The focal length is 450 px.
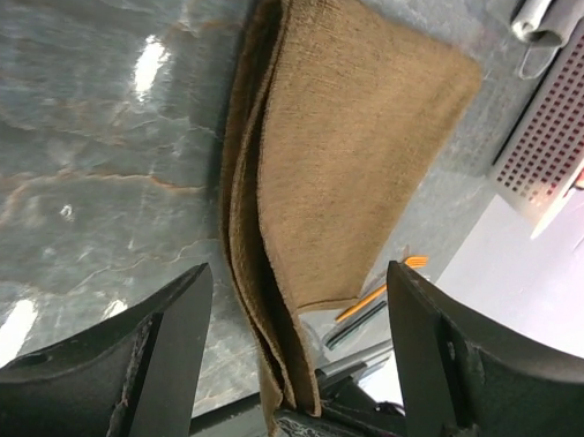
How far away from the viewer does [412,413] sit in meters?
0.113

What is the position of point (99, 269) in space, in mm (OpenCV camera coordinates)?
(-82, 22, 194)

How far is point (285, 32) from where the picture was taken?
0.181 m

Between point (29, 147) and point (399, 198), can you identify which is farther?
point (399, 198)

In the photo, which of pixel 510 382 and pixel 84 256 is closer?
pixel 510 382

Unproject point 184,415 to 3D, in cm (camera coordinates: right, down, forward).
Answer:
(-2.7, 5.0, 11.5)

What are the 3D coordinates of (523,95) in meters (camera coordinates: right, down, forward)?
(0.301, -0.161, 0.576)

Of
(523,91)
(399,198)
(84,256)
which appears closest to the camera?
(84,256)

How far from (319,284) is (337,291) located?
4.5 cm

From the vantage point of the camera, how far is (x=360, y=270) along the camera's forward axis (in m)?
0.418

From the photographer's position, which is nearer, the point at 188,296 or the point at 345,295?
the point at 188,296

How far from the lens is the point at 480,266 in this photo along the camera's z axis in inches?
34.09

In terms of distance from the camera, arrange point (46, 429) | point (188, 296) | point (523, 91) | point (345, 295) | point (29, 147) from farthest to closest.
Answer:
point (523, 91), point (345, 295), point (29, 147), point (188, 296), point (46, 429)

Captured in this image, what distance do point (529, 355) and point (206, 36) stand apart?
0.149 m

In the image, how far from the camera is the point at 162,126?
0.177 metres

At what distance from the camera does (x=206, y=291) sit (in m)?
0.138

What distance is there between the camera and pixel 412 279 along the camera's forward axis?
4.90 inches

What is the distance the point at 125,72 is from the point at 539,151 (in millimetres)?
604

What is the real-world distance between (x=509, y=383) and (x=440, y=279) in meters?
0.887

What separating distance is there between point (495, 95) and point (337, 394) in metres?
0.448

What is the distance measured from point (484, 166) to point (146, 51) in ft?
1.894

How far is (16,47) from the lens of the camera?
0.125 metres

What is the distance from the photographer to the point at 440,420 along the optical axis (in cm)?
9.1
